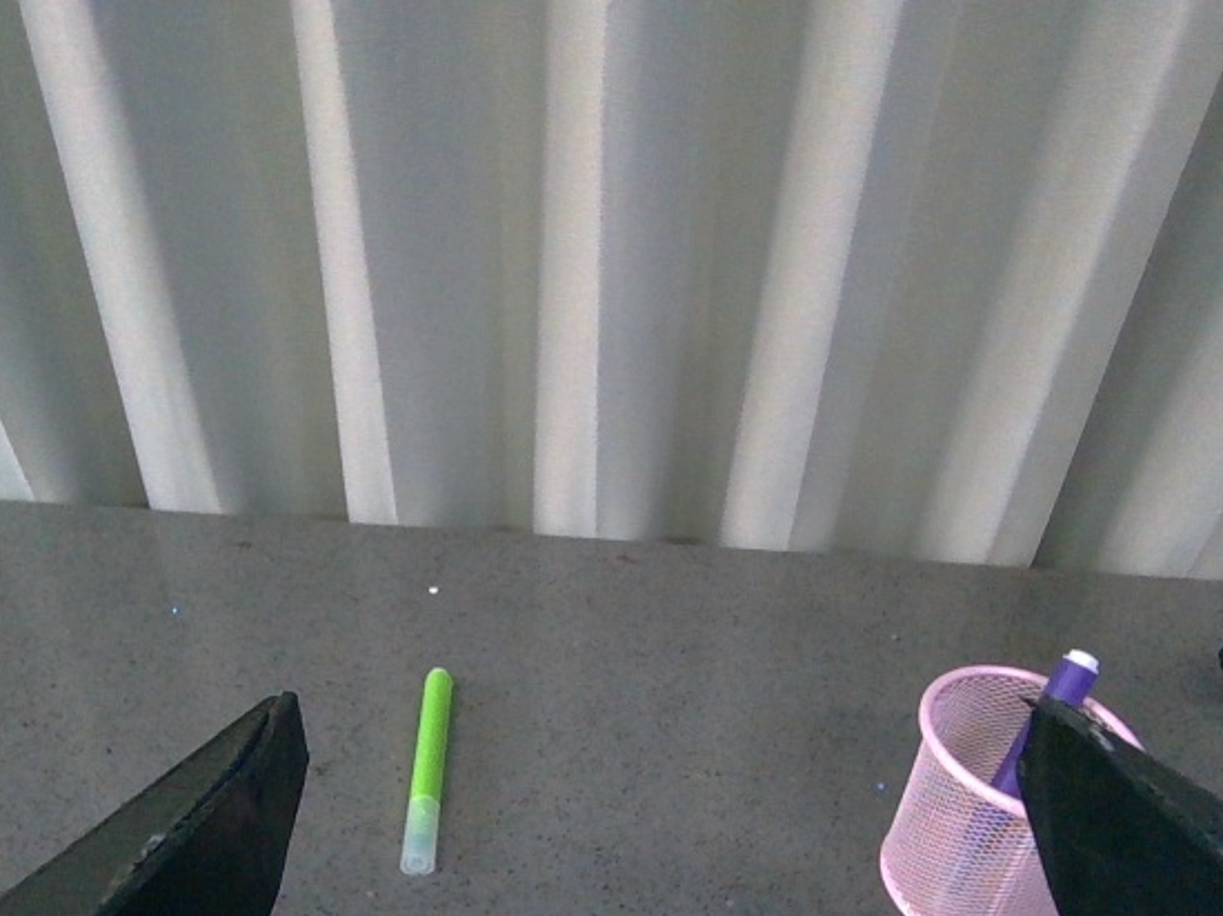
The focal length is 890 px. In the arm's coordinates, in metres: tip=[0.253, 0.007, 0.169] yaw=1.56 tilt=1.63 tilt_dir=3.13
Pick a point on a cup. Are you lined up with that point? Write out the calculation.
Cup: at (961, 859)
Going straight down, the gripper lands: below the picture
Offset right in the picture ≈ 0.158 m
Offset up in the picture ≈ 0.186 m
Picture right, in the arm's axes = (cos(yaw), sin(yaw)) = (cos(1.56), sin(1.56)) = (0.011, 1.000)
Picture up, in the arm's axes = (-sin(yaw), cos(yaw)) = (-1.000, 0.011)
Move = offset right * picture right + offset up * picture up = 0.158 * (0.011, 1.000) + 0.186 * (-1.000, 0.011) = (-0.184, 0.160) m
Target = tip + move = (0.253, 0.007) + (-0.184, 0.160) = (0.069, 0.167) m
Length of the move = sqrt((-0.184)^2 + 0.160^2) = 0.244 m
Lined up (within 0.02 m)? 0.244 >= 0.02, so no
